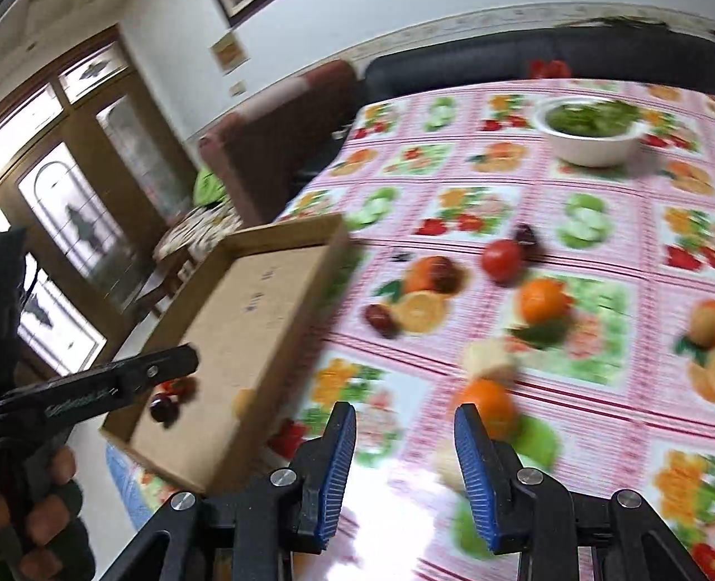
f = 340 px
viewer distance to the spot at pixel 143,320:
270.9 cm.
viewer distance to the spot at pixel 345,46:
162.5 cm.
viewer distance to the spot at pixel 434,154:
46.4 cm.
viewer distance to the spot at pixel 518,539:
5.3 cm.
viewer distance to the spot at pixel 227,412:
26.4 cm.
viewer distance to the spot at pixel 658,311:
17.1 cm.
